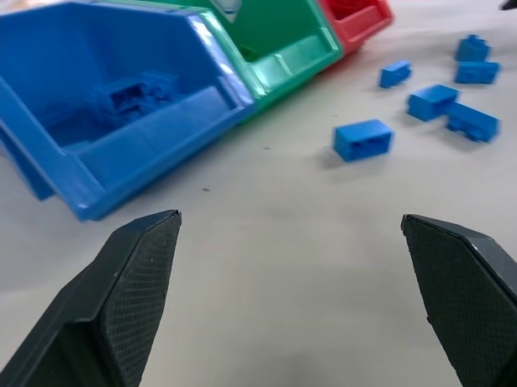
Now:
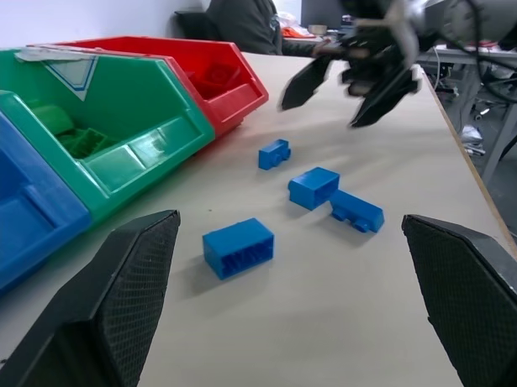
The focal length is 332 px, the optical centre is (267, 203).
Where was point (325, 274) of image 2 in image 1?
[434, 167]
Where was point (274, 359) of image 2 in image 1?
[387, 211]
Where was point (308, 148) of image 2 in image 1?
[430, 70]
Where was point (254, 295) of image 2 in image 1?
[372, 174]
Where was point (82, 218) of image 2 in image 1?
[251, 106]
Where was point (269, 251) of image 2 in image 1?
[386, 146]
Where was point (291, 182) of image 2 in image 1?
[410, 96]
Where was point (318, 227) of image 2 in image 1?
[431, 134]
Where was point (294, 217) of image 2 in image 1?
[410, 125]
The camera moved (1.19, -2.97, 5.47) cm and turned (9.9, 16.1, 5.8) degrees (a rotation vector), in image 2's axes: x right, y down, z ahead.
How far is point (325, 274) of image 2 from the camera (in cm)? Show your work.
Same point in image 1: (434, 167)
Lens distortion: small
With the camera's turn undone = (434, 167) rotated by (-9.9, -16.1, -5.8) degrees = (327, 215)
Shift in y = 215 - 274 = -59 px
Pixels from centre = 215 - 203 = 12 px
Depth = (focal length * move down - pixels from centre * move ahead) / shift = (332 * (-2.97) - 12 * 5.47) / (-59) = (-986.04 - 65.64) / (-59) = -1051.68 / (-59) = 17.8 cm
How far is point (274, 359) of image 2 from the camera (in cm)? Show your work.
Same point in image 1: (387, 211)
Lens distortion: small
With the camera's turn undone = (387, 211) rotated by (-9.9, -16.1, -5.8) degrees = (293, 260)
Shift in y = 260 - 359 = -99 px
Pixels from centre = 260 - 203 = 57 px
Depth = (focal length * move down - pixels from centre * move ahead) / shift = (332 * (-2.97) - 57 * 5.47) / (-99) = (-986.04 - 311.79) / (-99) = -1297.83 / (-99) = 13.1 cm
